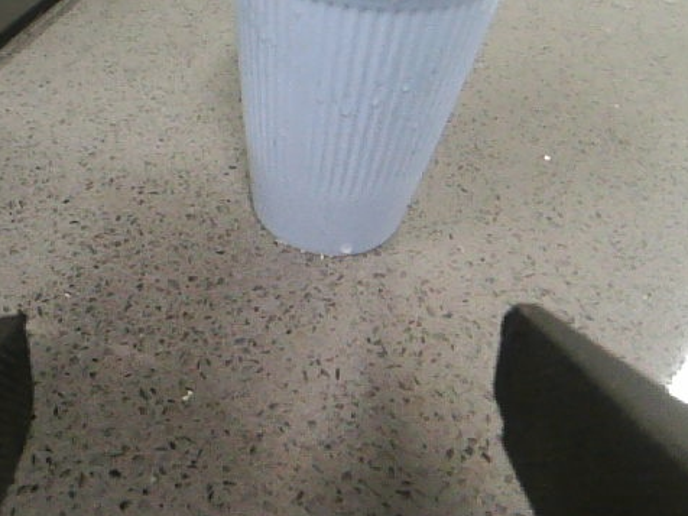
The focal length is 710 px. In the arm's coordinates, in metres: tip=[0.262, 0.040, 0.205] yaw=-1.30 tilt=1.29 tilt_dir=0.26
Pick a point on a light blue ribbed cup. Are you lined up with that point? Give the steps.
Light blue ribbed cup: at (334, 78)
Going straight down, the gripper lands: below the image
Error right in the image ≈ 0.017 m
Error up in the image ≈ 0.085 m
Image right, in the arm's axes = (cos(yaw), sin(yaw)) = (cos(-1.30), sin(-1.30)) = (0.267, -0.964)
Image up, in the arm's axes = (-sin(yaw), cos(yaw)) = (0.964, 0.267)
Move = error right × image right + error up × image up = 0.017 × (0.267, -0.964) + 0.085 × (0.964, 0.267) = (0.086, 0.006) m
New position = tip + move = (0.262, 0.040) + (0.086, 0.006) = (0.348, 0.046) m
Length of the move = √(0.086² + 0.006²) = 0.086 m
Lined up (within 0.02 m)? 0.086 ≥ 0.02, so no
